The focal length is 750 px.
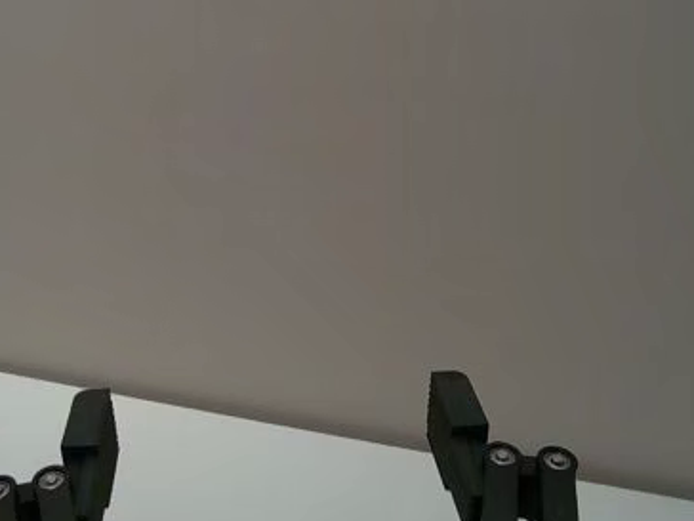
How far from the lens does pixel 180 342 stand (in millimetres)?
452

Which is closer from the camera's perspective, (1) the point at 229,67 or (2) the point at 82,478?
(2) the point at 82,478

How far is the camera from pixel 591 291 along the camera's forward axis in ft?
1.276

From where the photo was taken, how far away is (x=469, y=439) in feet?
0.522

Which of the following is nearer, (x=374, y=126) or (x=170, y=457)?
(x=374, y=126)

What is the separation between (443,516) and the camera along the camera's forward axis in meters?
0.399

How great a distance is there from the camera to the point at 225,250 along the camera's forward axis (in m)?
0.419

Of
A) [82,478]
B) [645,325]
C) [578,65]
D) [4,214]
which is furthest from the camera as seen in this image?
[4,214]

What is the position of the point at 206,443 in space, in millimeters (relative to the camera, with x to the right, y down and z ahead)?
(-81, 105, 431)

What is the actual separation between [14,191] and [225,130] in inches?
5.70

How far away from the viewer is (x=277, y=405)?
1.503ft

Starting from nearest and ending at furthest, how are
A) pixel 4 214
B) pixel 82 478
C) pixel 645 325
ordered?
pixel 82 478
pixel 645 325
pixel 4 214

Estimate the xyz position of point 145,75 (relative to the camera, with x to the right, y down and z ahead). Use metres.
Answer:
(-0.106, -0.097, 0.380)

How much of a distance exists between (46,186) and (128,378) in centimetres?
13.5

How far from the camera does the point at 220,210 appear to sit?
408mm

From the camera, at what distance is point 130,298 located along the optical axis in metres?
0.445

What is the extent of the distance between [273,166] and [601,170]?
15.8 cm

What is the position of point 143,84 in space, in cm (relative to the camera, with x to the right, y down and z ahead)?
(-10.7, -9.3, 38.3)

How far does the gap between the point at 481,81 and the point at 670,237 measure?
0.115 meters

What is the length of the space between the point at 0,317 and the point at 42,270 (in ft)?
0.174

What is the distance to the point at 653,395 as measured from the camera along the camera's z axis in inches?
16.10

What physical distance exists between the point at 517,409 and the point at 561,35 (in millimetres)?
201
